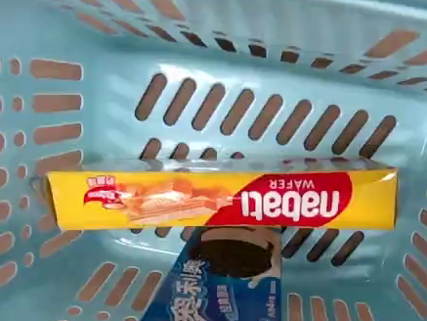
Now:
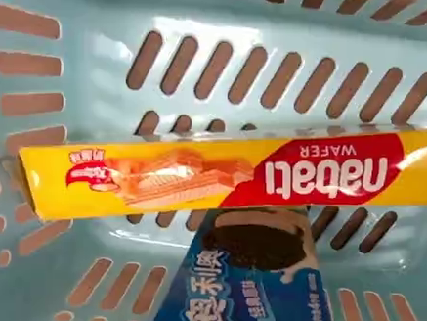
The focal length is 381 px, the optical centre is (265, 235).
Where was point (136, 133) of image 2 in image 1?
[141, 157]
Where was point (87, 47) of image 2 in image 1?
[103, 86]
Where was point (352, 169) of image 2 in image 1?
[310, 199]
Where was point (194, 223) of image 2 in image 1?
[187, 235]
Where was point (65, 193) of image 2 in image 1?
[82, 209]
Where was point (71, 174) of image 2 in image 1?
[88, 195]
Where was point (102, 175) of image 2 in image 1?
[112, 197]
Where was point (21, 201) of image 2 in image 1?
[44, 213]
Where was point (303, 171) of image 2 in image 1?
[271, 200]
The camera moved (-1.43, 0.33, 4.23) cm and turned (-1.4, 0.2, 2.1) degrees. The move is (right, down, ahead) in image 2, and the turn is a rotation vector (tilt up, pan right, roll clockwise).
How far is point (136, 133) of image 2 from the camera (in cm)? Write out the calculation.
In image 1: (141, 157)
Lens distortion: small
Corrected for the turn = (141, 157) rotated by (1.4, -0.2, -2.1) degrees = (136, 152)
Parallax in y = 152 - 133 = 19 px
Pixels from centre = 152 - 235 = -83 px
Depth = (focal length * move down - pixels from centre * move ahead) / parallax = (381 * 0.33 - (-83) * 4.23) / 19 = (125.73 - (-351.09)) / 19 = 476.82 / 19 = 25.1 cm
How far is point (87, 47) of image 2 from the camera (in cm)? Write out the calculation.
In image 1: (103, 86)
Lens distortion: small
Corrected for the turn = (103, 86) rotated by (1.4, -0.2, -2.1) degrees = (94, 81)
Parallax in y = 81 - 47 = 34 px
Pixels from centre = 81 - 235 = -154 px
Depth = (focal length * move down - pixels from centre * move ahead) / parallax = (381 * 0.33 - (-154) * 4.23) / 34 = (125.73 - (-651.42)) / 34 = 777.15 / 34 = 22.9 cm
